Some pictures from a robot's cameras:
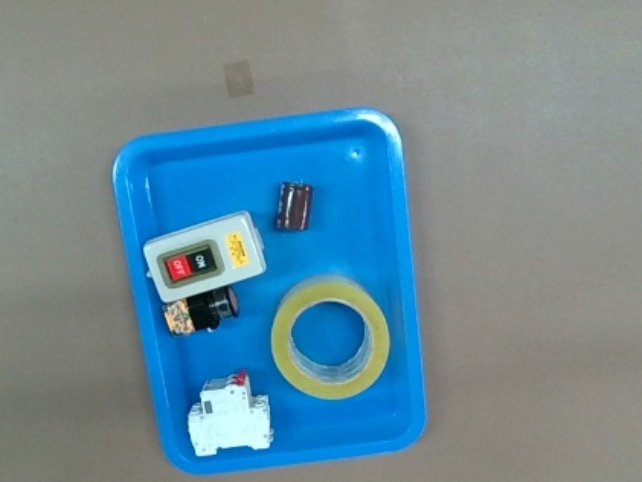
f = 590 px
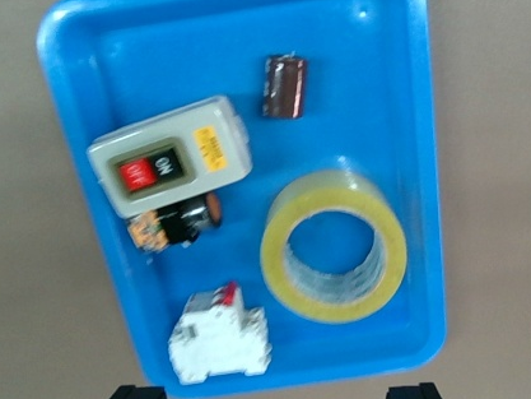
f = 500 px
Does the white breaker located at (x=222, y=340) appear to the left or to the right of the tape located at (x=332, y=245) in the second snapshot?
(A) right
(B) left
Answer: B
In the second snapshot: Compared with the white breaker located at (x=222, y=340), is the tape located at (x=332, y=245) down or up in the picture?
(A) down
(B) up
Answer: B
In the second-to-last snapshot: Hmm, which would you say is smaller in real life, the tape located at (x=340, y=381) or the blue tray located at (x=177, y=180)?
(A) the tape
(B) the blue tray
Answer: A
